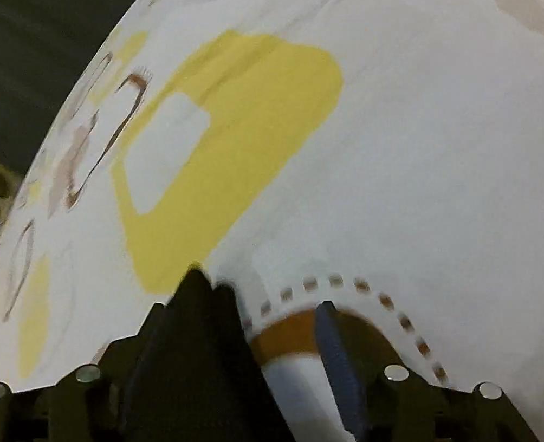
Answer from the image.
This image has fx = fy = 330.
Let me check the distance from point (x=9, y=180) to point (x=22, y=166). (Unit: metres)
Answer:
approximately 0.22 meters
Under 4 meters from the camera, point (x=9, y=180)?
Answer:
yes
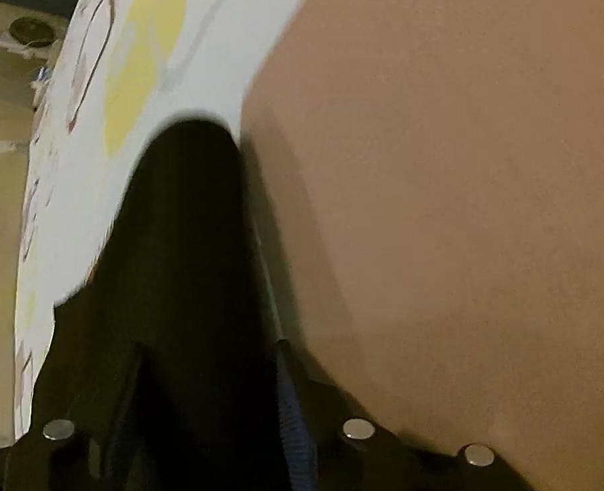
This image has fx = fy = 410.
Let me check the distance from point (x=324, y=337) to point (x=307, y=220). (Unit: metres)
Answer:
approximately 0.04 meters
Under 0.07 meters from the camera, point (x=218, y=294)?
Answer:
no
